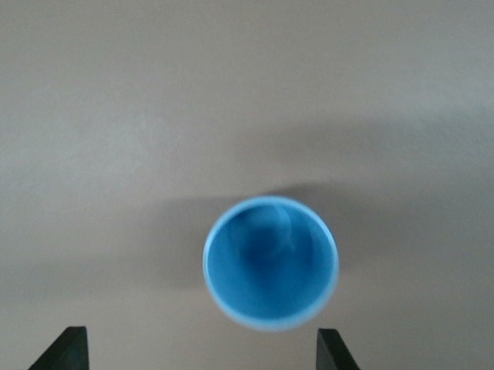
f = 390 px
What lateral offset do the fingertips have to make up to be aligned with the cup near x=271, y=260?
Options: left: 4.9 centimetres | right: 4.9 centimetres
right: 4.9 centimetres
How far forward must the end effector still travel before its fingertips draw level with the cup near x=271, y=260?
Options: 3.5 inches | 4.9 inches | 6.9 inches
6.9 inches
